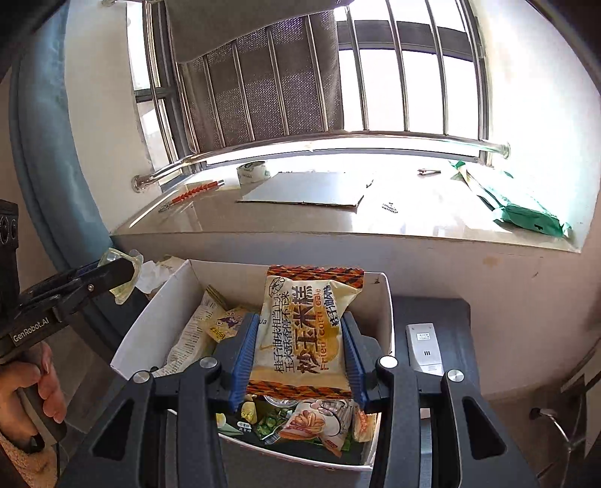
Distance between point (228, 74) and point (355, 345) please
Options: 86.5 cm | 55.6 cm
86.5 cm
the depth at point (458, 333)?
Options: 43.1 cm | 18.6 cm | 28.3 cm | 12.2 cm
28.3 cm
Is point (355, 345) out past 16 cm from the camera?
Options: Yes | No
No
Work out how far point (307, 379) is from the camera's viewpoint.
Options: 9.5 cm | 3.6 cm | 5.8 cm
9.5 cm
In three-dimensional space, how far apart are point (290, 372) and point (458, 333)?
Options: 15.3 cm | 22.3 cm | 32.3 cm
32.3 cm
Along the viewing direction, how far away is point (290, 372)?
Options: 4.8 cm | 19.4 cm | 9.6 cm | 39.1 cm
9.6 cm
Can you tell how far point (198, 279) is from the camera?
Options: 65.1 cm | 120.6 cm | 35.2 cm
35.2 cm
